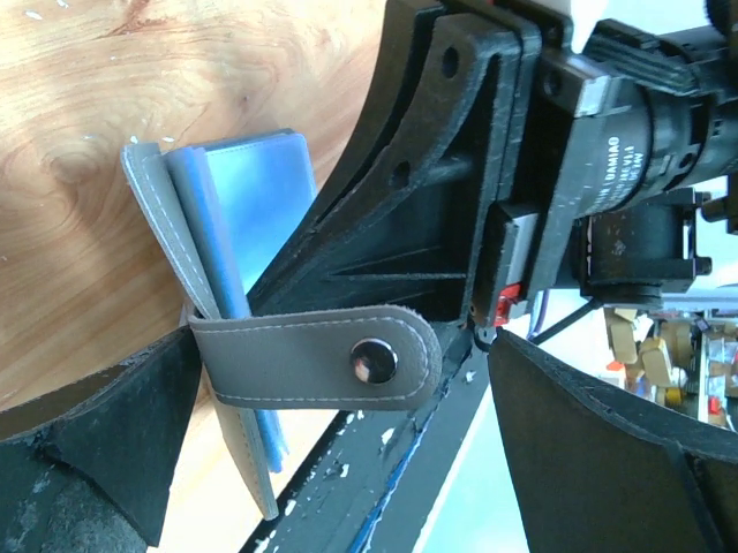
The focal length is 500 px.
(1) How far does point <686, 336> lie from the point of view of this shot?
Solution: 462.8 centimetres
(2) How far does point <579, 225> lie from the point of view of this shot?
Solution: 40.8 centimetres
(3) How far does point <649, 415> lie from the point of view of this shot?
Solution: 8.7 centimetres
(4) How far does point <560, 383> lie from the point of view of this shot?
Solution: 10.3 centimetres
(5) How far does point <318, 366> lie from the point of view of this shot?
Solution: 11.3 centimetres
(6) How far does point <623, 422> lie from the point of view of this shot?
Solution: 8.3 centimetres
